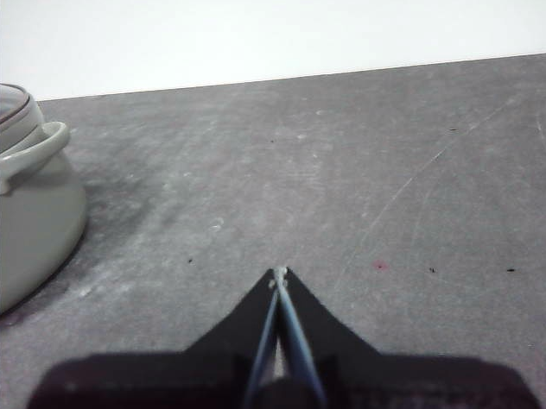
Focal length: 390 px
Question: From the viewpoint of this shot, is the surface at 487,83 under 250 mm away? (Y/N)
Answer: N.

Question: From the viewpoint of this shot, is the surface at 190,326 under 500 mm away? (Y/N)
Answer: Y.

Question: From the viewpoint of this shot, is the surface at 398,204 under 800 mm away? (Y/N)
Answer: Y.

